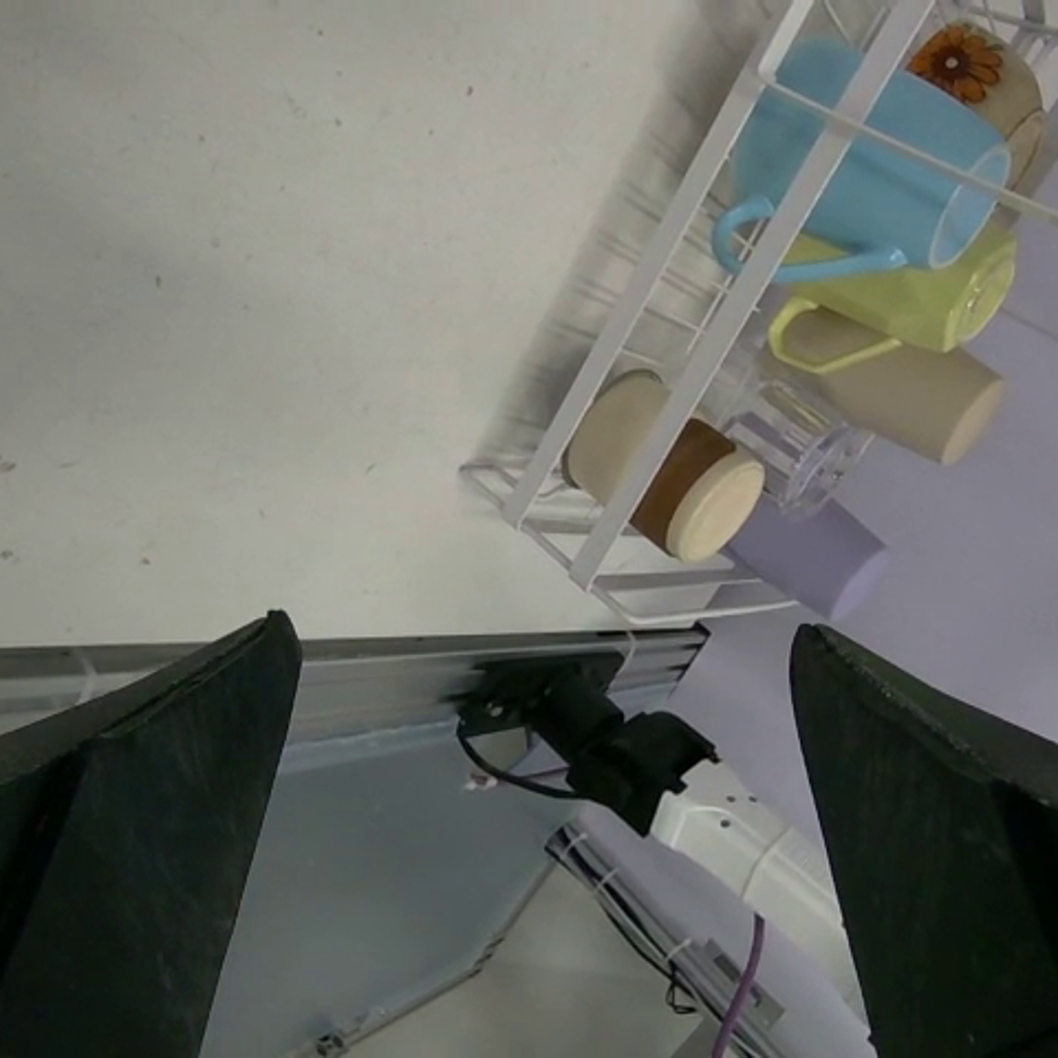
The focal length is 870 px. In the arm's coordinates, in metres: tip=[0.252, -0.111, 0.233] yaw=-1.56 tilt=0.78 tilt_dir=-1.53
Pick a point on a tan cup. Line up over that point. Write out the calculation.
Tan cup: pixel (704, 490)
Spot straight below the gripper: (31, 183)
Error right in the image ≈ 0.192 m
Error up in the image ≈ -0.180 m
Image right, in the arm's axes = (cos(yaw), sin(yaw)) = (cos(-1.56), sin(-1.56)) = (0.011, -1.000)
Image up, in the arm's axes = (-sin(yaw), cos(yaw)) = (1.000, 0.011)
Move = error right * image right + error up * image up = 0.192 * (0.011, -1.000) + (-0.180) * (1.000, 0.011) = (-0.178, -0.194) m
New position = tip + move = (0.252, -0.111) + (-0.178, -0.194) = (0.074, -0.305) m
Length of the move = sqrt((-0.178)^2 + (-0.194)^2) = 0.263 m
Lined up to begin with (within 0.02 m)? 0.263 >= 0.02, so no
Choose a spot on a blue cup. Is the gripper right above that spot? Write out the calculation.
Blue cup: pixel (891, 210)
Spot straight below the gripper: (31, 183)
Error right in the image ≈ 0.287 m
Error up in the image ≈ -0.066 m
Image right, in the arm's axes = (cos(yaw), sin(yaw)) = (cos(-1.56), sin(-1.56)) = (0.011, -1.000)
Image up, in the arm's axes = (-sin(yaw), cos(yaw)) = (1.000, 0.011)
Move = error right * image right + error up * image up = 0.287 * (0.011, -1.000) + (-0.066) * (1.000, 0.011) = (-0.063, -0.288) m
New position = tip + move = (0.252, -0.111) + (-0.063, -0.288) = (0.189, -0.399) m
Length of the move = sqrt((-0.063)^2 + (-0.288)^2) = 0.295 m
Lined up (within 0.02 m)? 0.295 >= 0.02, so no
